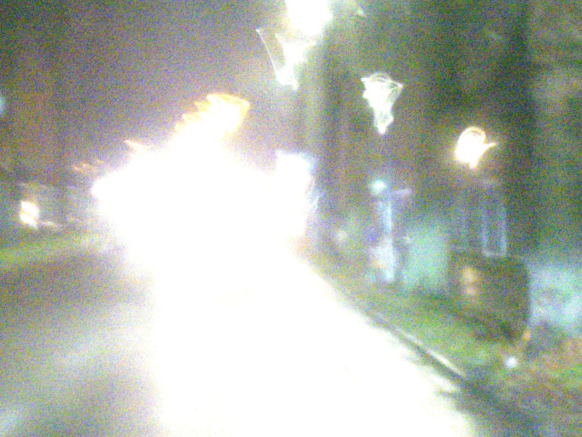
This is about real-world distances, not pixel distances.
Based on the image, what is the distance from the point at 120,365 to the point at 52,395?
2.64 m

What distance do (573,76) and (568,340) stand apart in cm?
218

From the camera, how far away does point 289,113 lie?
77.3m

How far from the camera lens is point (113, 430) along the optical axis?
33.8 feet

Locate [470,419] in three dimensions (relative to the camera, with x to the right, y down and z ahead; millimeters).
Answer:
(1243, 1377, 11294)

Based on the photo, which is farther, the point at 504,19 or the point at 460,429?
the point at 504,19

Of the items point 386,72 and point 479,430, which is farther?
point 386,72

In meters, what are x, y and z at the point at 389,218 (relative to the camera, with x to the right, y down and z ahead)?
(1.86, -0.01, 30.65)

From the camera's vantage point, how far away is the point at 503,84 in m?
22.9

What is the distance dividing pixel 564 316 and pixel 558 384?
4.17ft

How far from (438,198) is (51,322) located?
6334 millimetres

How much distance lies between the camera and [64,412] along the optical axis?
11096 millimetres

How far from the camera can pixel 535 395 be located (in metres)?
11.7

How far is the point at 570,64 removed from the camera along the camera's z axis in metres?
13.5

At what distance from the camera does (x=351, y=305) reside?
24.2 m

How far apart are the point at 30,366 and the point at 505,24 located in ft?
36.7

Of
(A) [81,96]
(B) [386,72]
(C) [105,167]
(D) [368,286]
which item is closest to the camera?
(D) [368,286]

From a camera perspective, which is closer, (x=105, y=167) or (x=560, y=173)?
(x=560, y=173)

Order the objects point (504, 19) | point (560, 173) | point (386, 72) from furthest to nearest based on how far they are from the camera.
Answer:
point (386, 72), point (504, 19), point (560, 173)

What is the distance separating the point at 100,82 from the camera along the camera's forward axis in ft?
210

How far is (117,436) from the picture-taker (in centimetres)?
1052

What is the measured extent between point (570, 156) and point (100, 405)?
4562 millimetres

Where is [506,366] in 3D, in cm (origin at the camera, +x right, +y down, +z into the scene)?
(177, 121, 1346)
